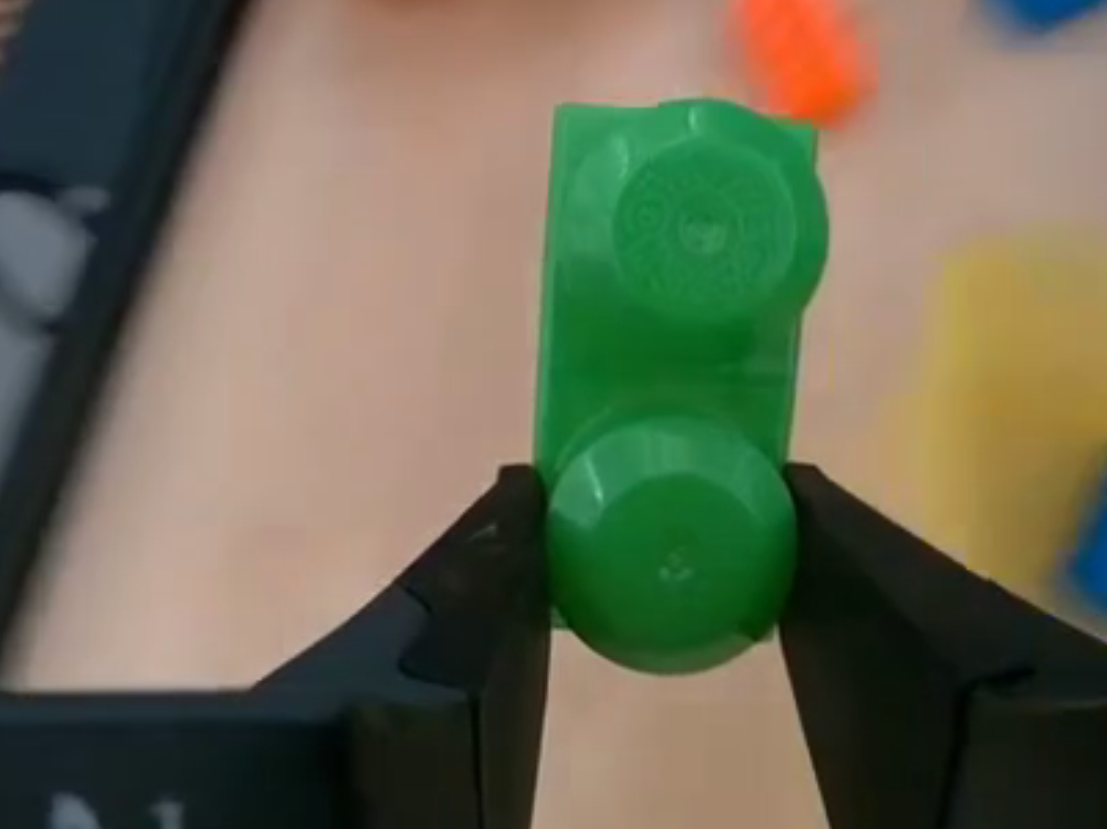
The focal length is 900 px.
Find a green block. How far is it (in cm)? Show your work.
Position in the image: (678, 389)
Opposite edges: (659, 673), (695, 99)
Span in the image = √((695 - 659)² + (673 - 99)²) = 575 px
Physical span ≈ 5.5 cm
Depth = focal length × physical span / span in the image = 900 × 5.5 / 575 = 8.6 cm
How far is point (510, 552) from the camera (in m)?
0.082
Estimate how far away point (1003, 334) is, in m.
0.303
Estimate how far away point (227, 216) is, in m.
0.347
